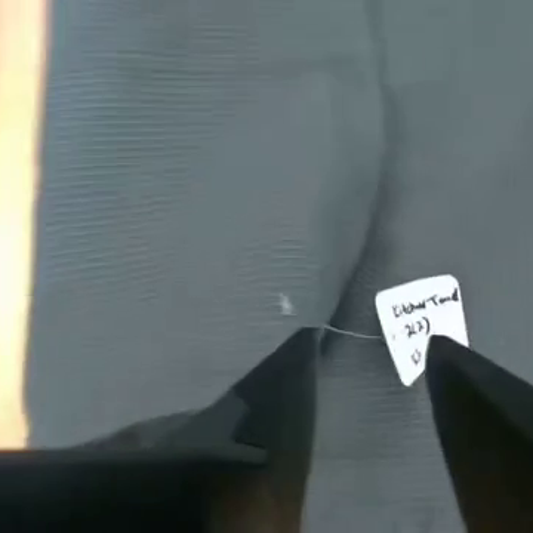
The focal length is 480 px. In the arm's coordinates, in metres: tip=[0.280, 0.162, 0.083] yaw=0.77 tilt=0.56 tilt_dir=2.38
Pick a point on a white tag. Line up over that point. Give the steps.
White tag: pixel (421, 311)
Going straight down, the gripper lands at: (362, 358)
Offset right in the picture ≈ 0.025 m
Offset up in the picture ≈ 0.019 m
Picture right, in the arm's axes = (cos(yaw), sin(yaw)) = (cos(0.77), sin(0.77)) = (0.718, 0.696)
Picture up, in the arm's axes = (-sin(yaw), cos(yaw)) = (-0.696, 0.718)
Move = offset right * picture right + offset up * picture up = 0.025 * (0.718, 0.696) + 0.019 * (-0.696, 0.718) = (0.005, 0.031) m
Target = tip + move = (0.280, 0.162) + (0.005, 0.031) = (0.285, 0.193) m
Distance to move = sqrt(0.005^2 + 0.031^2) = 0.031 m
Lined up to begin with (within 0.02 m)? 0.031 >= 0.02, so no
